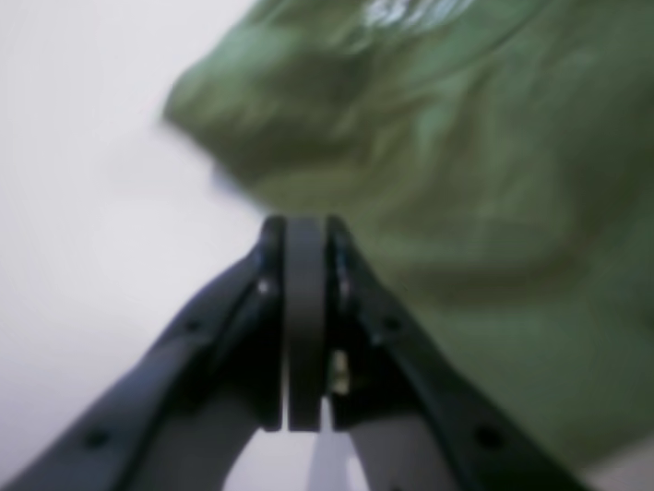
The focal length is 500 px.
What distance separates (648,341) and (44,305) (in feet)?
0.792

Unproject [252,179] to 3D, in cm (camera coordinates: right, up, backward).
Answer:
(-2.8, 2.4, -18.3)

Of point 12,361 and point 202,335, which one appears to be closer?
point 202,335

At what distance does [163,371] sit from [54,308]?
0.166 m

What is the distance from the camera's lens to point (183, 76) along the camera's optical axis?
7.58 inches

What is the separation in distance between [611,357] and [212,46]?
188mm

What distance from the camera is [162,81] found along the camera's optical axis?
0.198m

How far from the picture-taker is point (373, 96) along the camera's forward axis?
187 millimetres

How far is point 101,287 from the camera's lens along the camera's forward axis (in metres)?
0.205

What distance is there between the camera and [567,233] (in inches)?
7.18

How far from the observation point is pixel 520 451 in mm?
62

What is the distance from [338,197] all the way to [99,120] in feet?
0.347

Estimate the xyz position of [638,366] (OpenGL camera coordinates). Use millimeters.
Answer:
(113, -45, -186)

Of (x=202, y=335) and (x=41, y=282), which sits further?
(x=41, y=282)

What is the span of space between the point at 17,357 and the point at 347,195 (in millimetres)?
163

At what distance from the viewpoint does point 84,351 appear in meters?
0.206

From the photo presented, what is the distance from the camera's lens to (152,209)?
20.0 cm

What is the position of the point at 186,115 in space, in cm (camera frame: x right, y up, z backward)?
(-5.2, 4.8, -18.5)

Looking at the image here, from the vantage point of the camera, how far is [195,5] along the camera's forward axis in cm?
19.6

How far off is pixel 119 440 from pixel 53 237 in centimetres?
17.8

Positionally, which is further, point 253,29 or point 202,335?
point 253,29
